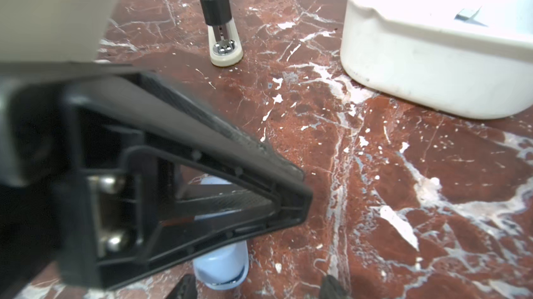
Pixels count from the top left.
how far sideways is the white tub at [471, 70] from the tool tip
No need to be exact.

5 in to the right

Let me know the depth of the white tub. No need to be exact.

5 in

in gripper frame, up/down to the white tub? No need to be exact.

3 in up

